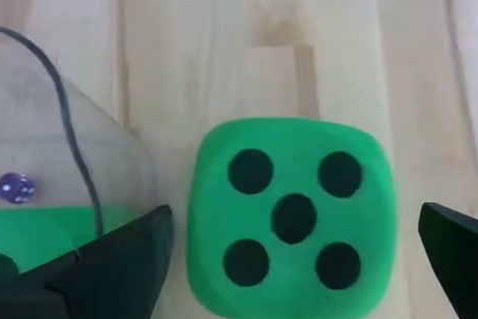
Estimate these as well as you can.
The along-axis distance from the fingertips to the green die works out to 1.4 centimetres.
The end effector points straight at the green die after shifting 0.3 centimetres to the left and 0.1 centimetres up.
